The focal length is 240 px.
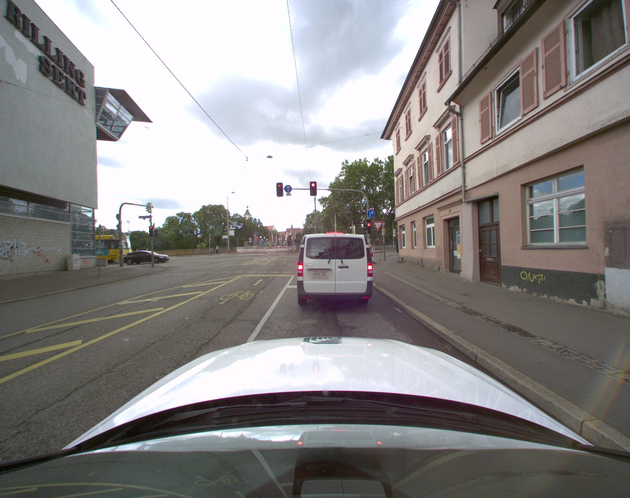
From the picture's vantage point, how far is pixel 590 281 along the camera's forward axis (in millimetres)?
5110

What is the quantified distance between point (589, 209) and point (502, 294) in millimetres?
2732

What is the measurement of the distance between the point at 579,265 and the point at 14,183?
22931mm

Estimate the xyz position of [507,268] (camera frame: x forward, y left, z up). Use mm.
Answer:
(7376, -5885, -633)

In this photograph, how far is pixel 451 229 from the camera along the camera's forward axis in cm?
1101

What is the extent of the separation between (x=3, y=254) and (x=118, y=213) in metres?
9.23

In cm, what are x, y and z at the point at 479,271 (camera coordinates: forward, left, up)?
(897, -610, -88)

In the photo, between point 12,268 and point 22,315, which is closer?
point 22,315

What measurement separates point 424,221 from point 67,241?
24.1m

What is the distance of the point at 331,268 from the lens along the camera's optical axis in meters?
5.53

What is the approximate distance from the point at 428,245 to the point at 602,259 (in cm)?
890

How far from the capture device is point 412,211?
15.3m

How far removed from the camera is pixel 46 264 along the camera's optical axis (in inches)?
590

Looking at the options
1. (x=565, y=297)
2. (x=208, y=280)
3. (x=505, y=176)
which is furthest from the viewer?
(x=208, y=280)

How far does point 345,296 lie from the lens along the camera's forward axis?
18.1ft

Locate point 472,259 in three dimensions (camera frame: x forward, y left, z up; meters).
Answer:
(9.03, -5.88, -0.46)

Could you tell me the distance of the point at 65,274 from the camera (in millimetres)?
14307

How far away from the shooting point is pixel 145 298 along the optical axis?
7.31m

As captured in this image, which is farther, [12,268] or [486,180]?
[12,268]

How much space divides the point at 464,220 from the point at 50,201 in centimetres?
2431

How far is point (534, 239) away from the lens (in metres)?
6.71

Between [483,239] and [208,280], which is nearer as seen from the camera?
[483,239]

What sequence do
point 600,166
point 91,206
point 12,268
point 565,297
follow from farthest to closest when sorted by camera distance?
point 91,206, point 12,268, point 565,297, point 600,166
